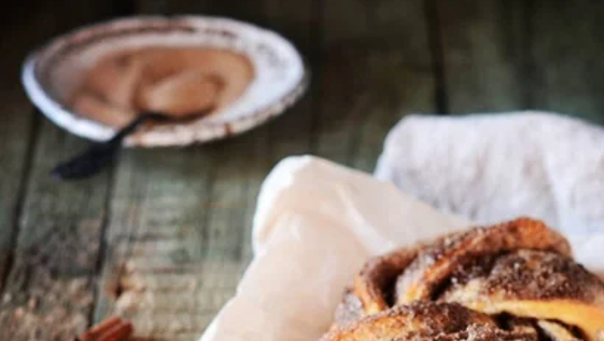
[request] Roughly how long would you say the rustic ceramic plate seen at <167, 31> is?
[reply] 0.19 m
